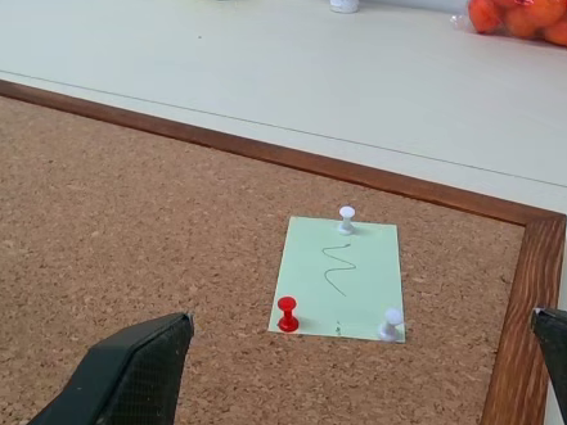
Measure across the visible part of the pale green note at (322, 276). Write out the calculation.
Real size ≈ 5.0 cm
Opposite edges: (279, 272), (400, 284)
Apparent size = √((400 − 279)² + (284 − 272)²) = 122 px
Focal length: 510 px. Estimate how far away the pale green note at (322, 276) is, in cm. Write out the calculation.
Depth = focal length × real size ÷ apparent size = 510 × 5.0 ÷ 122 = 20.9 cm
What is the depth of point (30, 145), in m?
0.29
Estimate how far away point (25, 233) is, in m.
0.23
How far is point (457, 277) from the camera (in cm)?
21.4
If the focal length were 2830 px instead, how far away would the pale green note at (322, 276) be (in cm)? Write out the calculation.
Depth = focal length × real size ÷ apparent size = 2830 × 5.0 ÷ 122 = 116.0 cm
